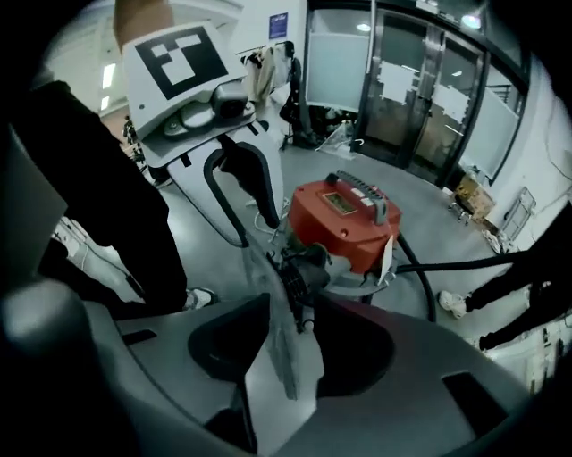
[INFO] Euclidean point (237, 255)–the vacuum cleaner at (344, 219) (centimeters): 62.6
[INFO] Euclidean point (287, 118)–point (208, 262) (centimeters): 193.7
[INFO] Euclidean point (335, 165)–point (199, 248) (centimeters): 161.0
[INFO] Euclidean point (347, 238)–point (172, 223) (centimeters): 121.1
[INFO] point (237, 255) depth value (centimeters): 69.2
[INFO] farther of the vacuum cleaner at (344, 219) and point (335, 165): point (335, 165)
